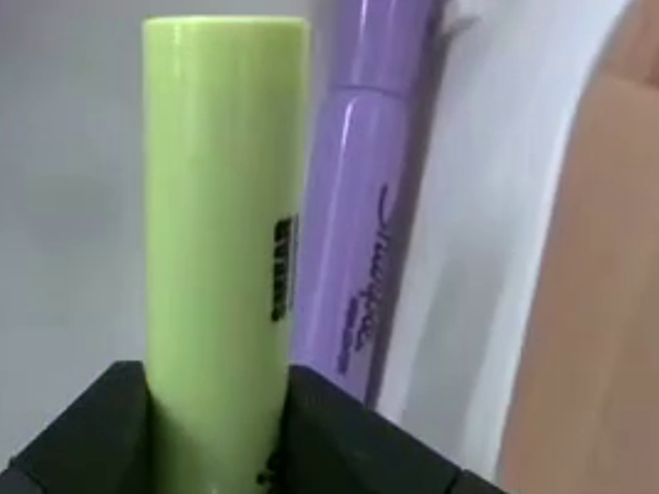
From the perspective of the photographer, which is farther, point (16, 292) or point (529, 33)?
point (529, 33)

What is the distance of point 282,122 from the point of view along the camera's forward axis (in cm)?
7.9

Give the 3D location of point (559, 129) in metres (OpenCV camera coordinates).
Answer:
(0.043, -0.023, 0.168)

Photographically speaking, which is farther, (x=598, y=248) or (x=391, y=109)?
(x=598, y=248)

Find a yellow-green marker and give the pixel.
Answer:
(220, 238)

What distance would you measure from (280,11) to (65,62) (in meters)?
0.042

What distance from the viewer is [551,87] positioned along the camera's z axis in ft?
0.550

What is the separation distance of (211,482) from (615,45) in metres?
0.127

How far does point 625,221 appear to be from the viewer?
0.173 metres

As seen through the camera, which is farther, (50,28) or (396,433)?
(50,28)

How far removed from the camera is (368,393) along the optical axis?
153 mm

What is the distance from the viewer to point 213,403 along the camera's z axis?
3.27 inches

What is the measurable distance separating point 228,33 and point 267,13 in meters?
0.081

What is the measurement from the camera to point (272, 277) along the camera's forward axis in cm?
8.3

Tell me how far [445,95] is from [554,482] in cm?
8.0

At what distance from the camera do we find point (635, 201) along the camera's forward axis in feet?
0.568

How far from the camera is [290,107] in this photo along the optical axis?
8.0cm

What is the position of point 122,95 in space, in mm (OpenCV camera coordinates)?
(-40, -29, 149)
